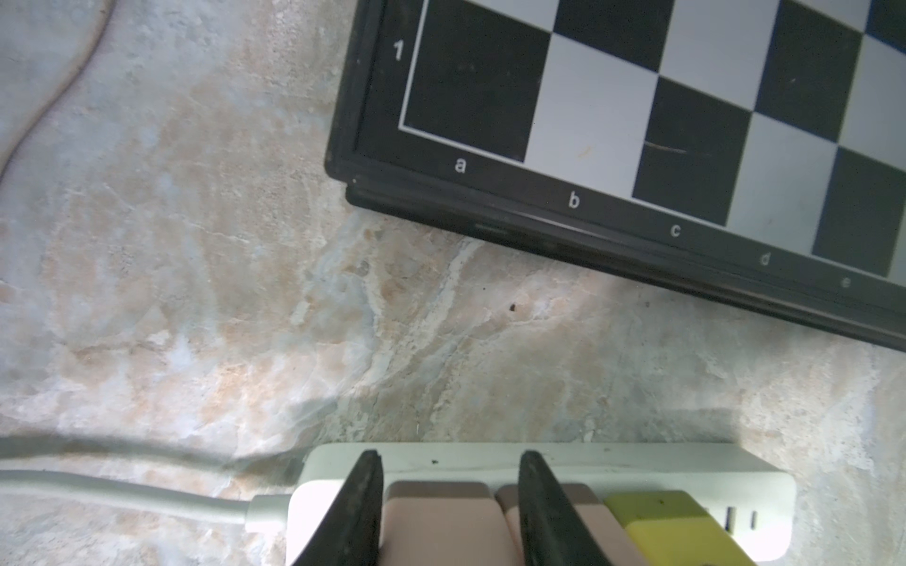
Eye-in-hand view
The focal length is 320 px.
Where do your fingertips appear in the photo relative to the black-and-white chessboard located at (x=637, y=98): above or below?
Below.

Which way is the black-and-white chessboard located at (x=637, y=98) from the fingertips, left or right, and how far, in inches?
Right: 2.4 inches.

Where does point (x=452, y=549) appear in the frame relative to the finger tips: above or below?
Below.

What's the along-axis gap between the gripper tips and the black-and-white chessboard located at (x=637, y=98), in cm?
5.4 centimetres.

